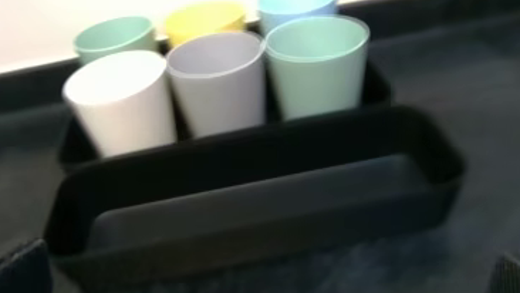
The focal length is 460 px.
Cropping slivers off the image's lower edge, which object is lost sooner, the yellow cup @ 205,17 or the white cup @ 135,120?

the white cup

Would a small pan to the left move the white cup @ 135,120 closer to the edge of the picture?

no

